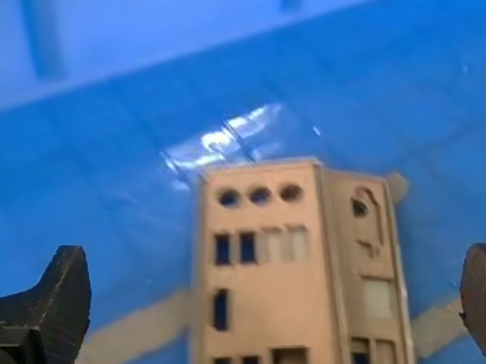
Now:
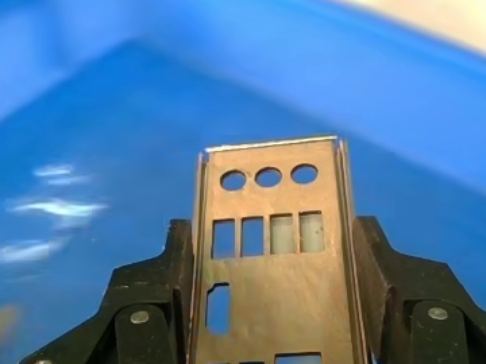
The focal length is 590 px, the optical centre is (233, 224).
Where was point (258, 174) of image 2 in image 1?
moved
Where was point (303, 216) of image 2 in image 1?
moved
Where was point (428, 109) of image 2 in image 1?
out of view
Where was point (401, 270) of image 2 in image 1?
on the gripper
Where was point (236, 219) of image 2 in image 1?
moved
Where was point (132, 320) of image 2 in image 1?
on the gripper
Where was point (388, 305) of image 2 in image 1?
on the gripper
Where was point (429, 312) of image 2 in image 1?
on the gripper
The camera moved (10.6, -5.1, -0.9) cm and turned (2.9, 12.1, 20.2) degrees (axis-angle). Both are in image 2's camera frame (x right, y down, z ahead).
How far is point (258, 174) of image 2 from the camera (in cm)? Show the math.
Same point in image 1: it moved, so can't triangulate
Depth by eye ≈ 18.5 cm
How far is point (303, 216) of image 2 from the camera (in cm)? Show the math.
Same point in image 1: it moved, so can't triangulate
Depth by eye ≈ 17.2 cm
